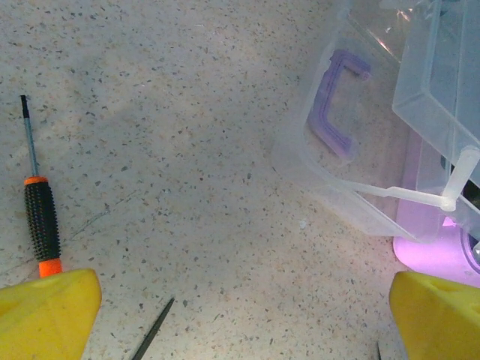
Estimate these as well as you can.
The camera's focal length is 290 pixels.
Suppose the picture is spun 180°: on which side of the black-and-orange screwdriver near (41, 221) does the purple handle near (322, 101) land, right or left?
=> left
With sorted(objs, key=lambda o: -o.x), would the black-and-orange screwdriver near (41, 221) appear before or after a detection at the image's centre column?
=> after
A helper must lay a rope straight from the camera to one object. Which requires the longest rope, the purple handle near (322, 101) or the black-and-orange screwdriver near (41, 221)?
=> the purple handle
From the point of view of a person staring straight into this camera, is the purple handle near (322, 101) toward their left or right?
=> left
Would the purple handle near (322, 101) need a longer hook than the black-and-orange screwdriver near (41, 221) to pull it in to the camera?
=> yes
